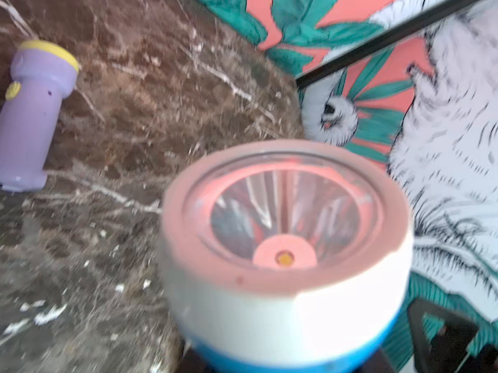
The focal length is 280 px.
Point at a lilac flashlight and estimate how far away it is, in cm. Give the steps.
Position in the image: (43, 70)
Edge pixels: (7, 190), (52, 43)
Size in the image = sqrt((52 - 7)^2 + (190 - 43)^2) = 154 px
Physical size: about 12.4 cm
Distance from the camera = focal length * physical size / size in the image = 280 * 12.4 / 154 = 22.5 cm
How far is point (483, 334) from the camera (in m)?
0.553
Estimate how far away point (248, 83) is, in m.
0.600
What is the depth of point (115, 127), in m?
0.324
